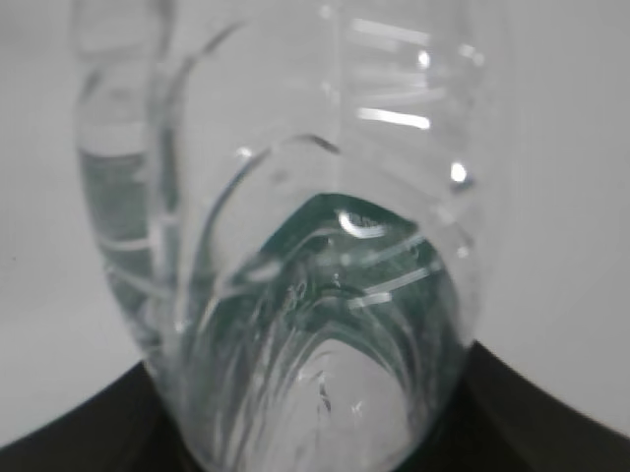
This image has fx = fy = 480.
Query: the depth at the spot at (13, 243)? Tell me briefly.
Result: The estimated depth of the spot at (13, 243) from the camera is 268 millimeters.
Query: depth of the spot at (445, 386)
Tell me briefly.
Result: The camera is separated from the spot at (445, 386) by 92 millimeters.
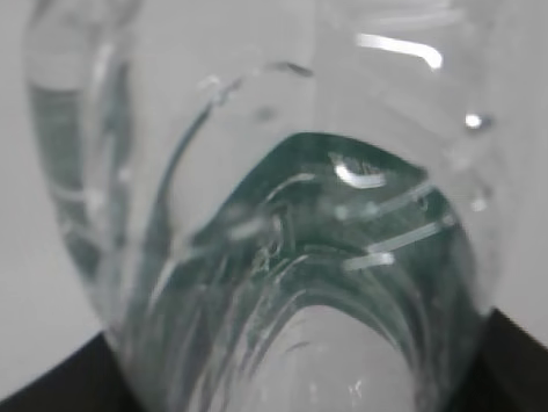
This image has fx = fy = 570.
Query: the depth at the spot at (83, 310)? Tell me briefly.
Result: The estimated depth of the spot at (83, 310) from the camera is 429 millimeters.
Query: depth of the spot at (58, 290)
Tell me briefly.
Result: The camera is separated from the spot at (58, 290) by 392 millimeters.
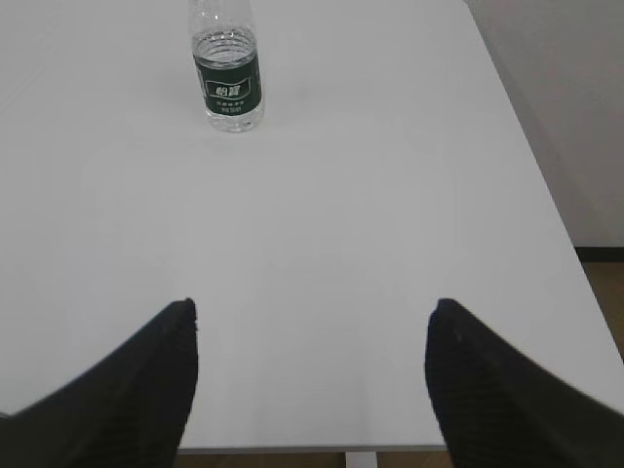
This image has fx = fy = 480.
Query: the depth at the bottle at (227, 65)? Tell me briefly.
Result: The estimated depth of the bottle at (227, 65) from the camera is 424 millimeters.
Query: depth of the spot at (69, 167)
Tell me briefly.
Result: The camera is separated from the spot at (69, 167) by 456 millimeters.
